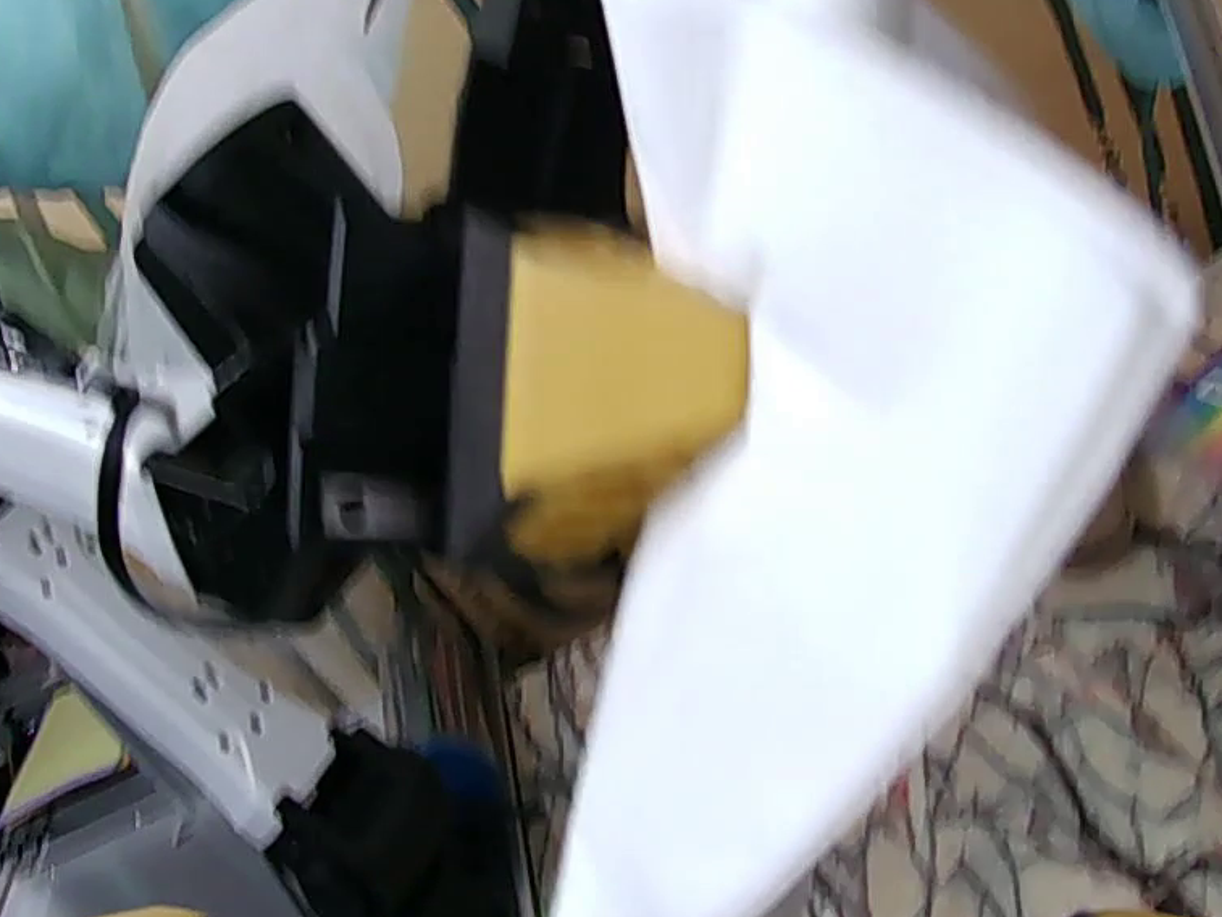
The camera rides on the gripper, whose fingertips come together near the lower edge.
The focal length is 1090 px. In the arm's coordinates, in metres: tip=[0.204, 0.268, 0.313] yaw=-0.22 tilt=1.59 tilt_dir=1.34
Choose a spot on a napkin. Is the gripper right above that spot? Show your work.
Napkin: pixel (969, 315)
Going straight down, the gripper lands: below the picture
Error right in the picture ≈ 0.044 m
Error up in the picture ≈ 0.027 m
Picture right, in the arm's axes = (cos(yaw), sin(yaw)) = (cos(-0.22), sin(-0.22)) = (0.976, -0.218)
Picture up, in the arm's axes = (-sin(yaw), cos(yaw)) = (0.218, 0.976)
Move = error right × picture right + error up × picture up = 0.044 × (0.976, -0.218) + 0.027 × (0.218, 0.976) = (0.049, 0.017) m
Goal = tip + move = (0.204, 0.268) + (0.049, 0.017) = (0.253, 0.285) m
Distance to move = √(0.049² + 0.017²) = 0.052 m
Lined up (within 0.02 m)? 0.052 ≥ 0.02, so no
